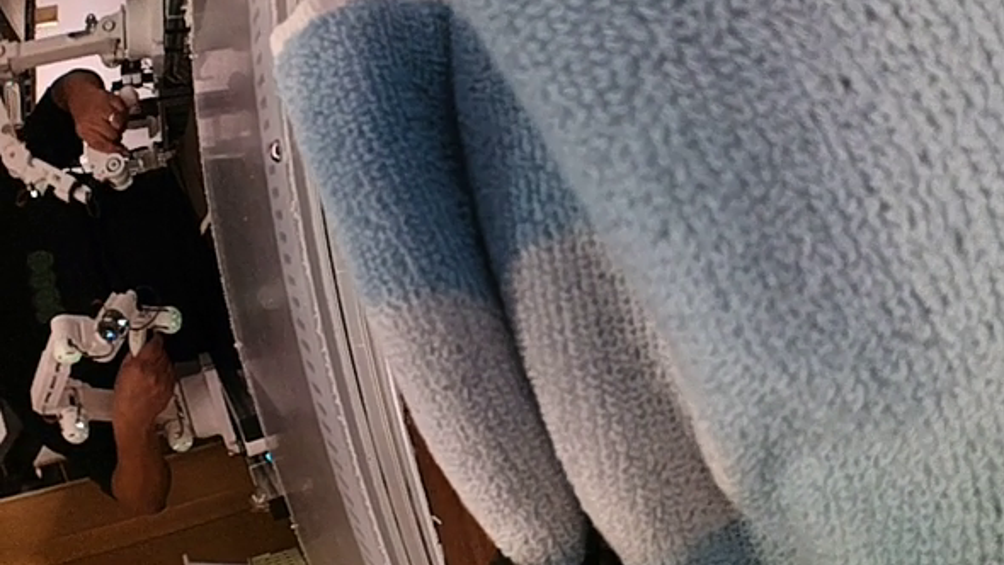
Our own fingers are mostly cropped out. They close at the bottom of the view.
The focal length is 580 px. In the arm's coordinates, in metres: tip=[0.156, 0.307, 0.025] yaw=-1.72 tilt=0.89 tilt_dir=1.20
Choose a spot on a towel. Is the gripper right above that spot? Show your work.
Towel: pixel (792, 58)
Where the gripper would land: (608, 520)
Gap right in the image ≈ 0.035 m
Gap up in the image ≈ 0.079 m
Image right, in the arm's axes = (cos(yaw), sin(yaw)) = (cos(-1.72), sin(-1.72)) = (-0.149, -0.989)
Image up, in the arm's axes = (-sin(yaw), cos(yaw)) = (0.989, -0.149)
Move = gap right × image right + gap up × image up = 0.035 × (-0.149, -0.989) + 0.079 × (0.989, -0.149) = (0.073, -0.046) m
New position = tip + move = (0.156, 0.307) + (0.073, -0.046) = (0.229, 0.261) m
Distance to move = √(0.073² + (-0.046)²) = 0.086 m
Lined up (within 0.02 m)? 0.086 ≥ 0.02, so no
